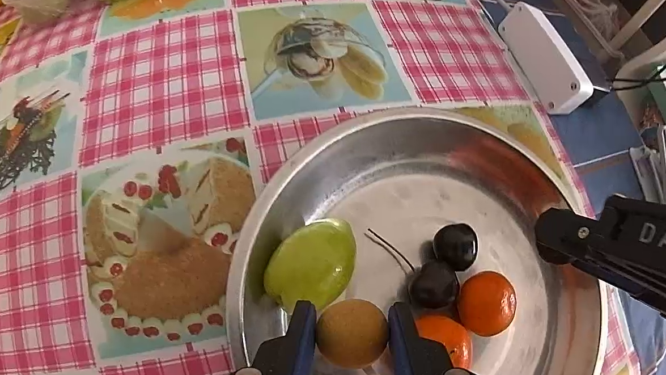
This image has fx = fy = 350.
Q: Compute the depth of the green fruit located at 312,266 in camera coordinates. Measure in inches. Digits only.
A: 6.2
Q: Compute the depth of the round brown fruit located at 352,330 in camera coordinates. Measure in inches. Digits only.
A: 4.4
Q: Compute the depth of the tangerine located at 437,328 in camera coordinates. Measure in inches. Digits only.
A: 6.4
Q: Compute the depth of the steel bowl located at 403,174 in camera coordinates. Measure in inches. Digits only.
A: 8.5
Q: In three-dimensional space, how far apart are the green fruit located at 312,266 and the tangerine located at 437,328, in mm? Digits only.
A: 69
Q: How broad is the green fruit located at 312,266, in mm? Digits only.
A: 36
